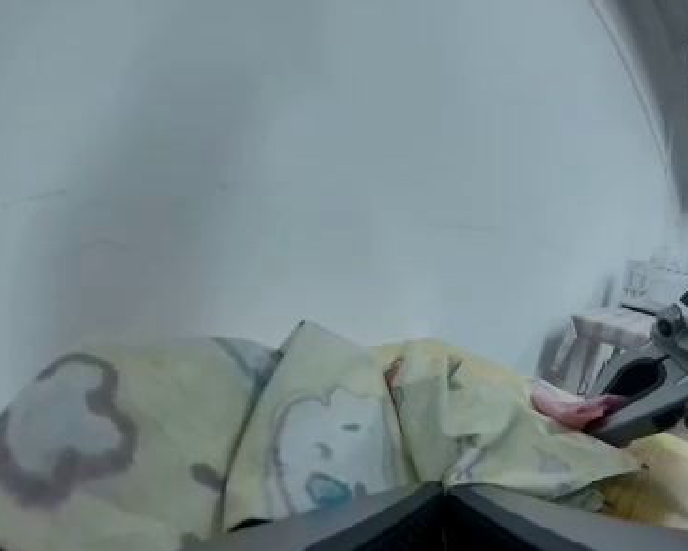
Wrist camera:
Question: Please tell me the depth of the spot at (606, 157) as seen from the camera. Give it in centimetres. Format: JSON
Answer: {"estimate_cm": 87.4}

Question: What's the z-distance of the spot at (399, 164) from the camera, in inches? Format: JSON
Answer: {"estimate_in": 19.6}

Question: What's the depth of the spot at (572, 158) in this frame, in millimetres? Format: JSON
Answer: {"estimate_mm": 751}

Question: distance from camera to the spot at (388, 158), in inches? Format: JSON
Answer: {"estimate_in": 19.2}

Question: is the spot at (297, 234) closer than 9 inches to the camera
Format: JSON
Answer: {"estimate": false}

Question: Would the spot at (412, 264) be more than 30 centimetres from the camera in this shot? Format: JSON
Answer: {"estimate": true}

